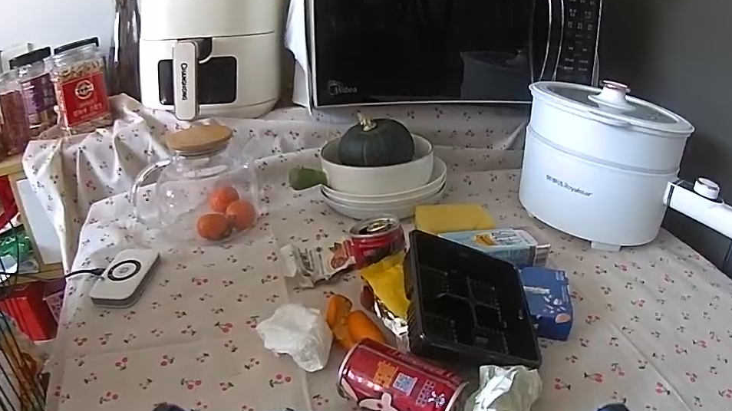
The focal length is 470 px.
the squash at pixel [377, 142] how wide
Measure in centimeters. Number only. 9.5
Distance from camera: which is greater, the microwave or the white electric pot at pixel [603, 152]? microwave
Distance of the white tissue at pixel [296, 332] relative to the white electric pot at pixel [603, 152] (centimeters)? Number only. 39.8
